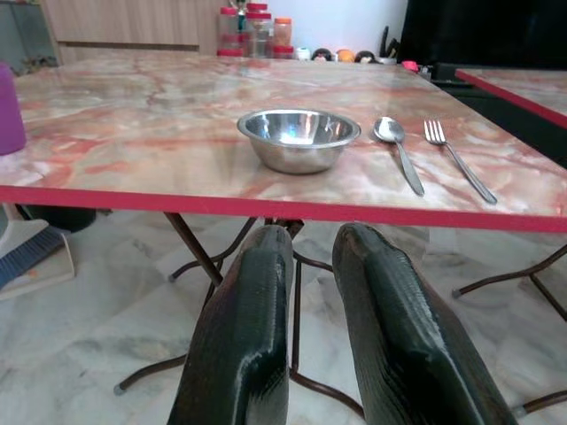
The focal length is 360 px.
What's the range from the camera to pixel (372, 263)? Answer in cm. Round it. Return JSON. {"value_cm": 7}
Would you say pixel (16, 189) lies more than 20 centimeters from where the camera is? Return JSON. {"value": true}
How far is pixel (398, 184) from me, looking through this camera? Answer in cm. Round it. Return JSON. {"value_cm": 34}
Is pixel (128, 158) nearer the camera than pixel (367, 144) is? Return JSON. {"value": true}
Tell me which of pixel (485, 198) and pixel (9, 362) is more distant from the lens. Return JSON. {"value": "pixel (9, 362)"}
